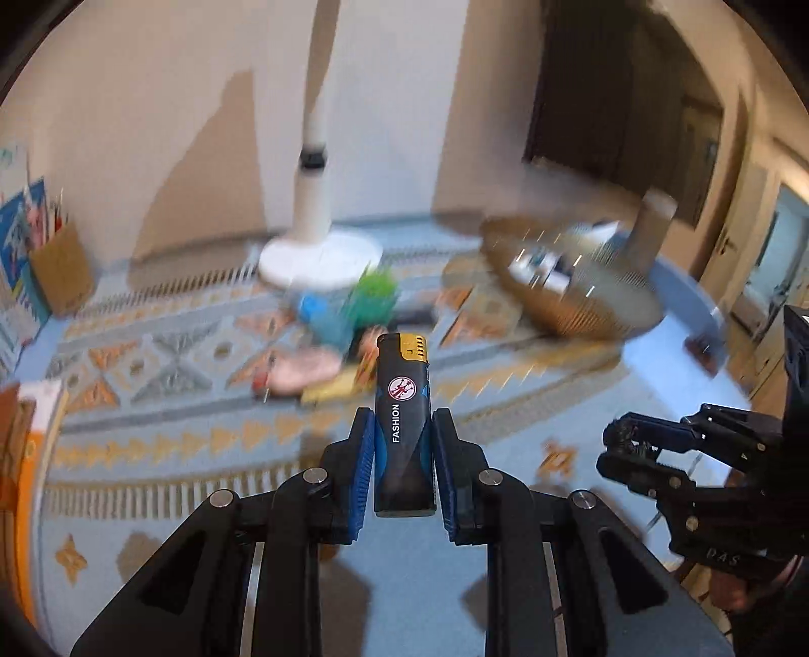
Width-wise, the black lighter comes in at 2.1 centimeters.
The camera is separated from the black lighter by 11.9 centimeters.
